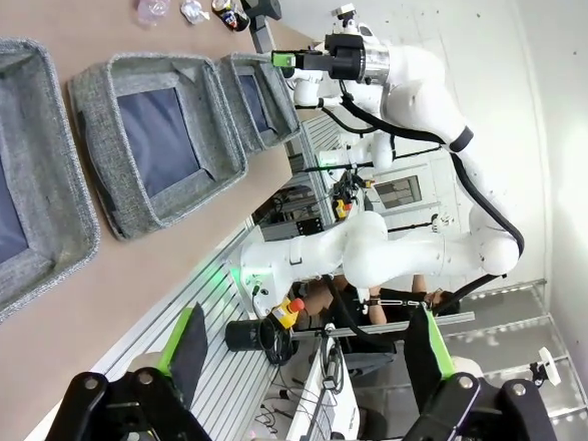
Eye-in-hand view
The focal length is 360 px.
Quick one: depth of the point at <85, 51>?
~16 in.
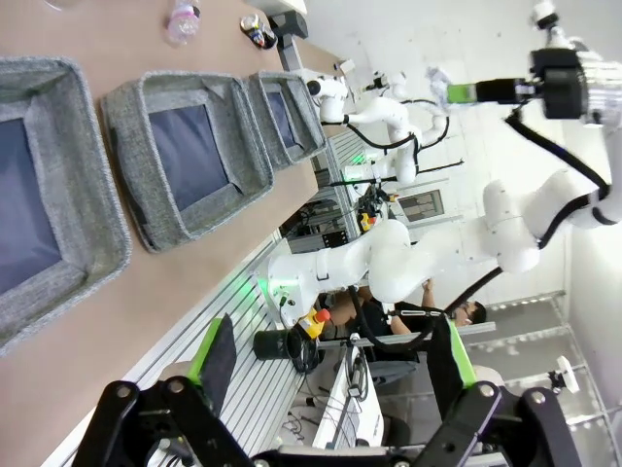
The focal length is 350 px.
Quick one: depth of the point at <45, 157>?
~11 in.
